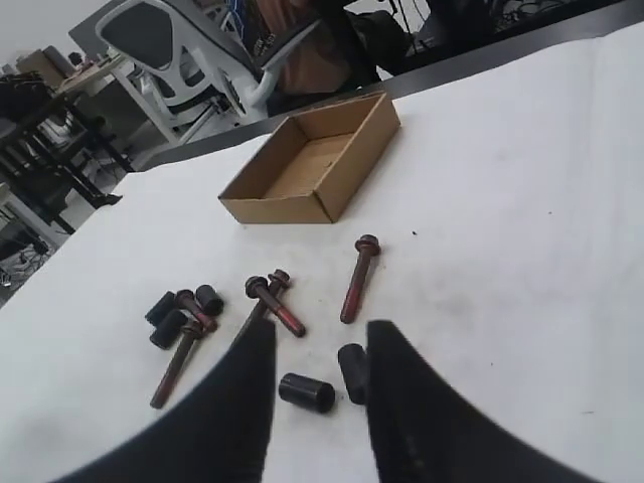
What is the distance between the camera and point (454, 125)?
18.62 inches

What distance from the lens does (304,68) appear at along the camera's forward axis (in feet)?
5.689

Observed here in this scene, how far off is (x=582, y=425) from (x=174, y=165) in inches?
29.94

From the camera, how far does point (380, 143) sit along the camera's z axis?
0.500m

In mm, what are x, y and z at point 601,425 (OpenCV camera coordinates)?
(123, 91, 220)

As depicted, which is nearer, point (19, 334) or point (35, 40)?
point (19, 334)

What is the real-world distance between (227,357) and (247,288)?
1.046 ft

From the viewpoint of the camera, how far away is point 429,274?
0.343 m

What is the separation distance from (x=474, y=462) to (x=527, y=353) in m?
0.220

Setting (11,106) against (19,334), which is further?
(11,106)

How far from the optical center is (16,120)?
7.371 ft

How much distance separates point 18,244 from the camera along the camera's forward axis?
2.814 meters

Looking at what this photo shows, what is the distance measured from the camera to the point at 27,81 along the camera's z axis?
7.393ft

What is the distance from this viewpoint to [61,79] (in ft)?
15.003

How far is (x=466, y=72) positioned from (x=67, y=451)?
20.71 inches

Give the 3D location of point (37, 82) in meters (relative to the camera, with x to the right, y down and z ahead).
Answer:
(-1.301, -0.627, 2.259)

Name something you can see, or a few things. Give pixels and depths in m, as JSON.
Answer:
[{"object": "crossed bolts", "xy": [277, 306], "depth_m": 0.384}, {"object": "cardboard box", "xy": [277, 209], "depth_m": 0.483}, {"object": "single bolt", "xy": [357, 277], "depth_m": 0.367}]

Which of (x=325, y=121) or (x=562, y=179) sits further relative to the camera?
(x=325, y=121)
